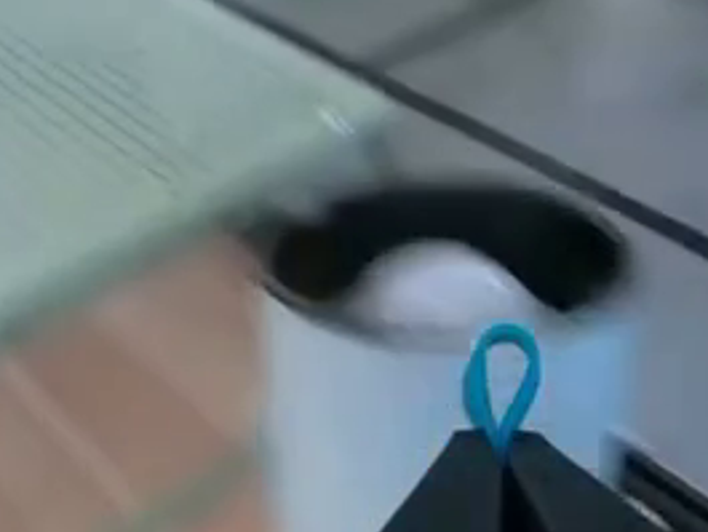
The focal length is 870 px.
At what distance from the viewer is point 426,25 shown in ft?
8.276

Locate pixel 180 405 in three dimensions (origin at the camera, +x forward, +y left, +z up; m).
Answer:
(0.436, 0.085, -0.069)

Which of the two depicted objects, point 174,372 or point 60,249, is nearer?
point 60,249

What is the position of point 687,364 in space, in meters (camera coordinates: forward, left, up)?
(1.620, -0.642, -0.190)

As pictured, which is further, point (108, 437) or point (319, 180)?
point (108, 437)

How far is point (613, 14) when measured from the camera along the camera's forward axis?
2.587 m

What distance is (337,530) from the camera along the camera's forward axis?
23.6 centimetres

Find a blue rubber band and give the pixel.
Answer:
(500, 391)

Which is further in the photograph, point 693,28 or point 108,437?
point 693,28

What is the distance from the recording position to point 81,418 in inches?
16.97

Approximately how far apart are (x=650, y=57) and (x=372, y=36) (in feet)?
2.542

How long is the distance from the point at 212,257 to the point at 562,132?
1745 mm

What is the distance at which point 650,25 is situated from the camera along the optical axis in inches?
100.24

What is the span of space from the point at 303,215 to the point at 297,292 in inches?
1.71

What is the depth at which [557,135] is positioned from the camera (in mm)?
2118

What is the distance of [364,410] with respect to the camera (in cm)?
21.1

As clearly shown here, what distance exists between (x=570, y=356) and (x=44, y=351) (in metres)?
0.338

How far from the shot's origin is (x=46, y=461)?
0.411 meters
